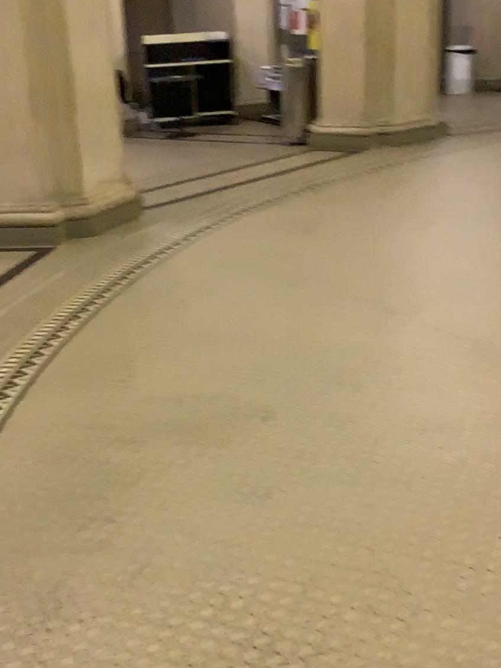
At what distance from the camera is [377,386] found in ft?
11.9

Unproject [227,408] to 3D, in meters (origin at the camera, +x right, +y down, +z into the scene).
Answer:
(-0.09, 0.28, 3.49)

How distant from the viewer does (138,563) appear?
99.1 inches

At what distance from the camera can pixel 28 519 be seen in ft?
9.08

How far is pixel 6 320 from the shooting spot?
4.63 m

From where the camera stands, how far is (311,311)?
4550 mm

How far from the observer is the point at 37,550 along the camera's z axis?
260cm

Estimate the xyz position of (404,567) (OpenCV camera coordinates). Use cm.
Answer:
(40, 61, 244)

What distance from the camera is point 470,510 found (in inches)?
107

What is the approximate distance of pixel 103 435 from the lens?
331cm

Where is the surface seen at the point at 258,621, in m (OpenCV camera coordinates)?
(0.02, 0.69, 2.25)

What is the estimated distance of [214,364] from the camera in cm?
393
